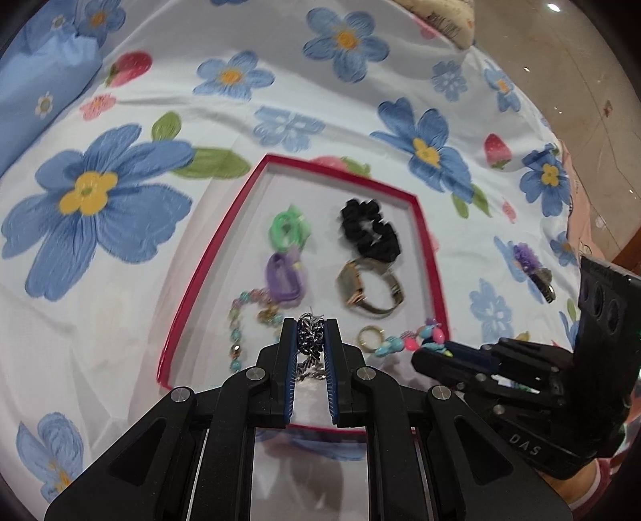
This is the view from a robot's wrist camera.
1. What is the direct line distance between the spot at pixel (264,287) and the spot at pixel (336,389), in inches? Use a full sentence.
In the real scene, the spot at pixel (264,287) and the spot at pixel (336,389) are separated by 5.6 in, point to point.
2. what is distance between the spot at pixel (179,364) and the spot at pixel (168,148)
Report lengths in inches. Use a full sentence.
Taking depth into account, the spot at pixel (179,364) and the spot at pixel (168,148) are 10.6 in apart.
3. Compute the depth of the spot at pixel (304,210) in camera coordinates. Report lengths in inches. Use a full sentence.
From the lens, the spot at pixel (304,210) is about 10.9 in away.
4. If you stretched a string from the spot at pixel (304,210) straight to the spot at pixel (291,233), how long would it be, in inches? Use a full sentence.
The spot at pixel (291,233) lies at a distance from the spot at pixel (304,210) of about 2.0 in.
